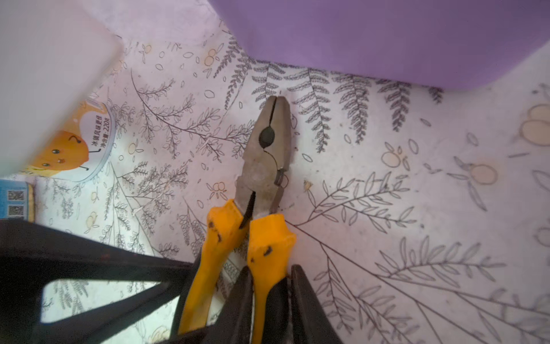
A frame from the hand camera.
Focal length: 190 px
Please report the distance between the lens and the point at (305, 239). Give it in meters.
The point at (305, 239) sits about 0.101 meters away.
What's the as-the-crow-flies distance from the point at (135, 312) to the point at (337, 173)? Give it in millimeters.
About 120 millimeters.
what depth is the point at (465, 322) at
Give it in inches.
I'd estimate 2.9 inches.
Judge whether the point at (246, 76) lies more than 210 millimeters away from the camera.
no
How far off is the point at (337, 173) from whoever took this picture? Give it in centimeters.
Around 10.1 centimeters.
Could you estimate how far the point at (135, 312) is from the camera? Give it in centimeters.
9.5 centimeters, roughly.
